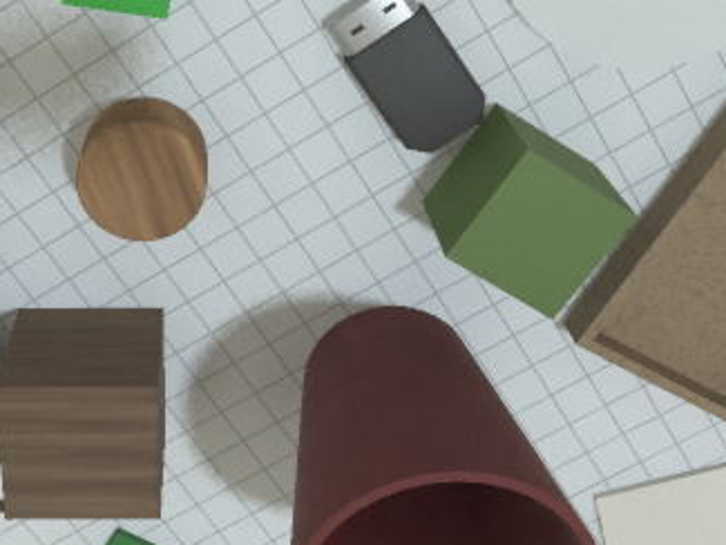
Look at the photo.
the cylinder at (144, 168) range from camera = 341 millimetres
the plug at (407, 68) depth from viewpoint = 350 millimetres
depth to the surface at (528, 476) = 309 millimetres
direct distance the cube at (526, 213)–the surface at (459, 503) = 105 millimetres
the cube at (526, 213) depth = 344 millimetres
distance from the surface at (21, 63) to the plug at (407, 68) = 117 millimetres
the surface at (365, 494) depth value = 300 millimetres
